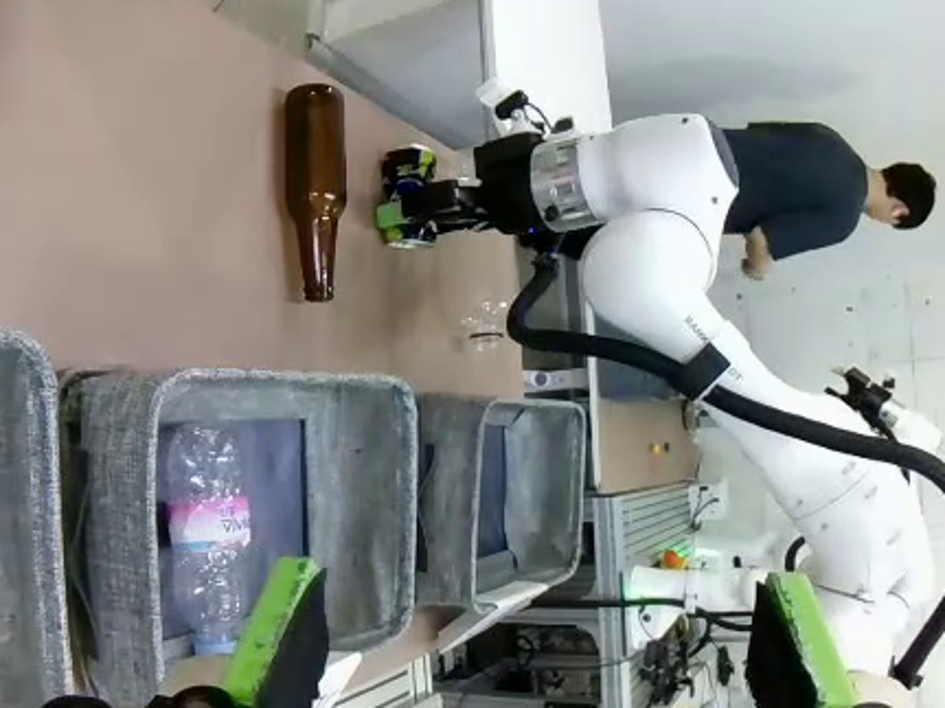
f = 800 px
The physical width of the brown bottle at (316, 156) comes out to 52 millimetres.
